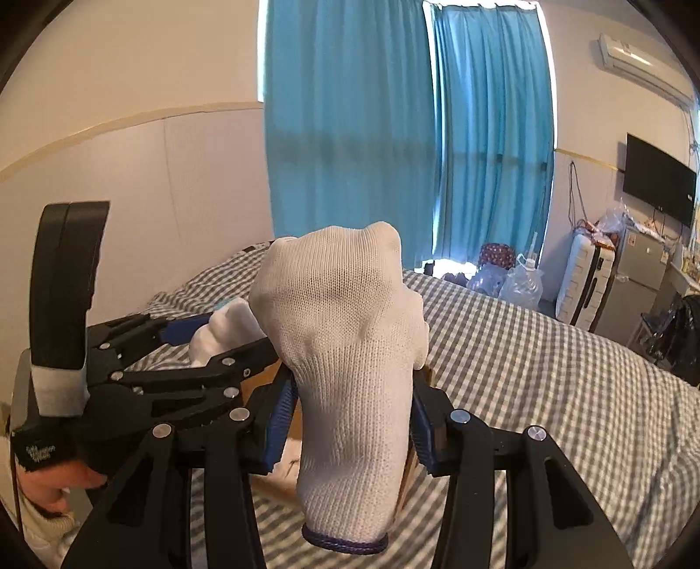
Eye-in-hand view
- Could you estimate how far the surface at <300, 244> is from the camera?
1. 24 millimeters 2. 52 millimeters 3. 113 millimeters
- 3
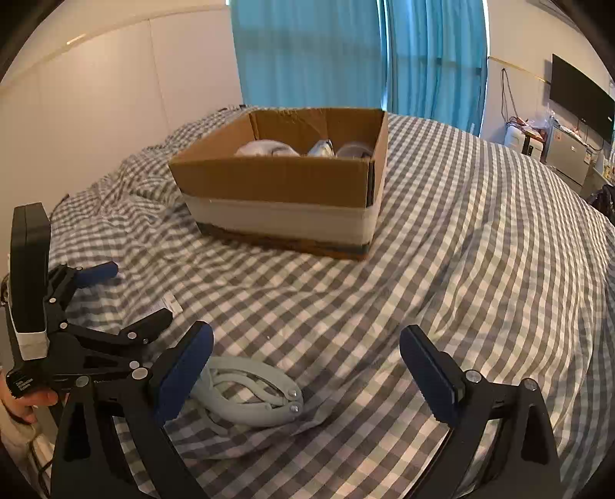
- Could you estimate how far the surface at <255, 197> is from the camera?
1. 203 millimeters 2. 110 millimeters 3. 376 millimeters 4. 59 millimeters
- 1
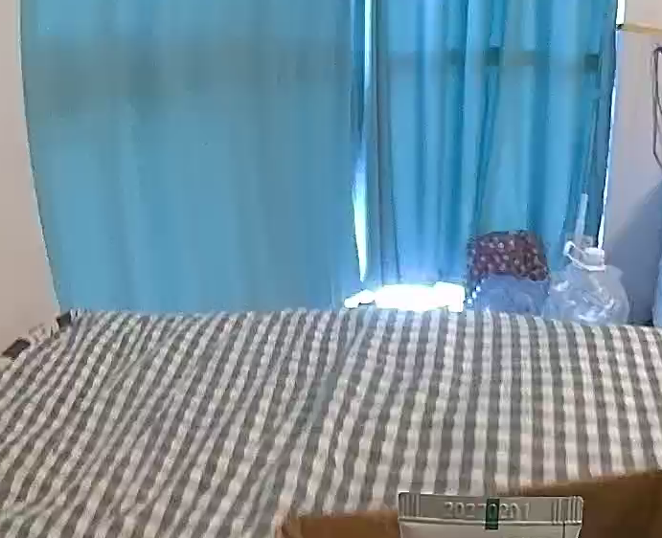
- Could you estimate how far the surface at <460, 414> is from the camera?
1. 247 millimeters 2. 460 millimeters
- 2
